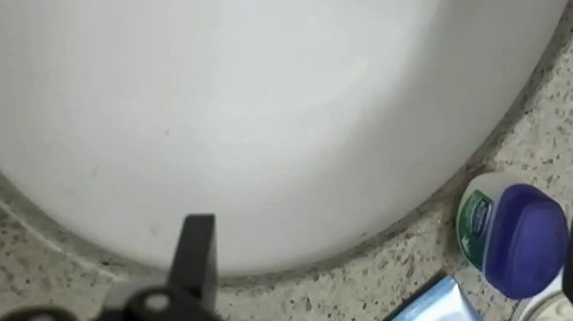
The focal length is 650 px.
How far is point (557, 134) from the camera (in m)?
0.35
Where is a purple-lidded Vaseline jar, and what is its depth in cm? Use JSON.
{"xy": [511, 240], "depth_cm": 30.9}
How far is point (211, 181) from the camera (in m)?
0.33
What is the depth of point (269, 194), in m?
0.34
